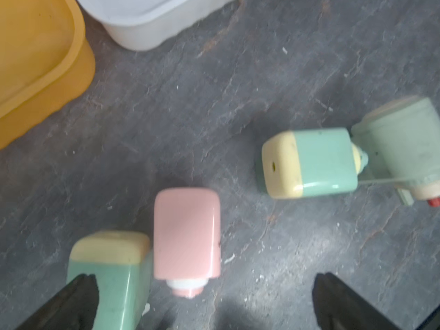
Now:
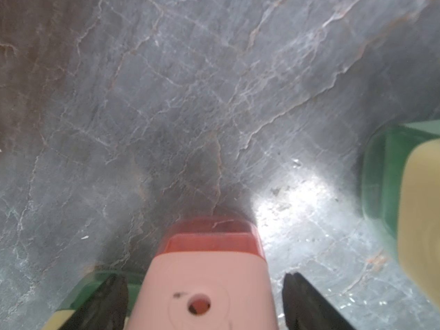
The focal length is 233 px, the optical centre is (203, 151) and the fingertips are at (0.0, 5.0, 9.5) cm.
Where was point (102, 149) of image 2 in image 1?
[134, 154]
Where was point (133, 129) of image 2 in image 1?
[152, 145]
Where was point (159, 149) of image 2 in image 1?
[164, 155]
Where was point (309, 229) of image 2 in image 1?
[236, 200]
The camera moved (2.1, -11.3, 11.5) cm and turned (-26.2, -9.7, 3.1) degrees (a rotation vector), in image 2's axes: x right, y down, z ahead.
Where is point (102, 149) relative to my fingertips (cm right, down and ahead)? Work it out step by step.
In image 1: (134, 154)
Lens distortion: small
Without the rotation = (134, 154) rotated by (26.2, 9.7, -3.1) degrees = (168, 45)
Parallax in y = 45 - 149 = -104 px
Pixels from centre = 45 - 151 = -106 px
Depth = (focal length * move down - pixels from centre * move ahead) / parallax = (233 * (-11.3) - (-106) * 11.5) / (-104) = (-2632.9 - (-1219)) / (-104) = -1413.9 / (-104) = 13.6 cm
Right of the camera = (x - centre x) * depth / focal length = (102 - 203) * 13.6 / 233 = -5.9 cm
Down from the camera = (y - centre y) * depth / focal length = (149 - 151) * 13.6 / 233 = -0.1 cm
Offset = (right, down, depth) - fingertips = (-5.9, -0.1, 13.6) - (0.0, 5.0, 9.5) = (-5.9, -5.1, 4.1) cm
Between the fingers? no
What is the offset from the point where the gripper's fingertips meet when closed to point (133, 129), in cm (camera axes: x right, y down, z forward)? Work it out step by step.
In image 1: (152, 145)
Lens distortion: small
Without the rotation = (152, 145) rotated by (26.2, 9.7, -3.1) degrees = (186, 32)
Parallax in y = 32 - 129 = -97 px
Pixels from centre = 32 - 151 = -119 px
Depth = (focal length * move down - pixels from centre * move ahead) / parallax = (233 * (-11.3) - (-119) * 11.5) / (-97) = (-2632.9 - (-1368.5)) / (-97) = -1264.4 / (-97) = 13.0 cm
Right of the camera = (x - centre x) * depth / focal length = (133 - 203) * 13.0 / 233 = -3.9 cm
Down from the camera = (y - centre y) * depth / focal length = (129 - 151) * 13.0 / 233 = -1.2 cm
Offset = (right, down, depth) - fingertips = (-3.9, -1.2, 13.0) - (0.0, 5.0, 9.5) = (-3.9, -6.2, 3.5) cm
Between the fingers? no
